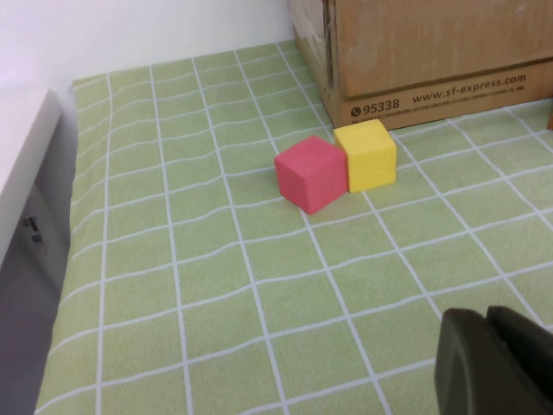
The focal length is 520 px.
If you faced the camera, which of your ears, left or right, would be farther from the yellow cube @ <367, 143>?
Right
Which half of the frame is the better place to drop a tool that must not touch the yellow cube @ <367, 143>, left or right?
Left
